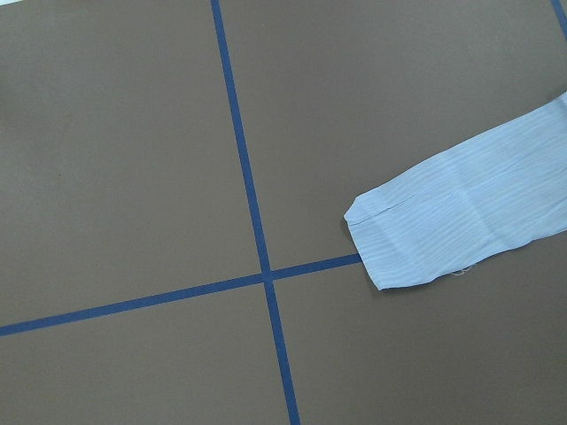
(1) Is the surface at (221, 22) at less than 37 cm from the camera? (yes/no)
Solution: no
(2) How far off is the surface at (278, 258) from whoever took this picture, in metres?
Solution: 0.443 m
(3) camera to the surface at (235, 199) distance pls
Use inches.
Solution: 18.0 in
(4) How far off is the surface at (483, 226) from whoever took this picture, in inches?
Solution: 17.3 in
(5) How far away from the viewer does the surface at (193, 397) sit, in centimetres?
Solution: 41.9 cm
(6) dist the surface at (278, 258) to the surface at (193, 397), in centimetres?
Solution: 16.5 cm
